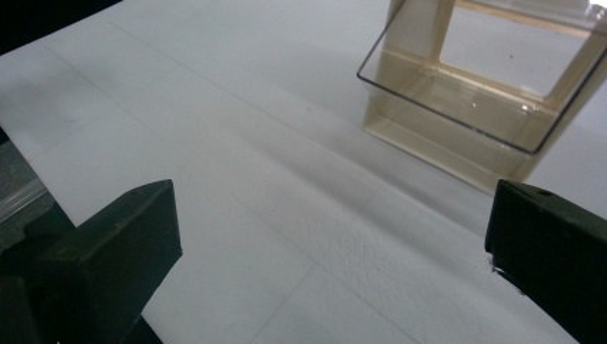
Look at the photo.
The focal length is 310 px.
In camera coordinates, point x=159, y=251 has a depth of 0.077 meters.
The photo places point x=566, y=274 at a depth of 0.067 meters.
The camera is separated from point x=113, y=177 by 0.302 meters.
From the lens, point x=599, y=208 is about 0.240 meters away.
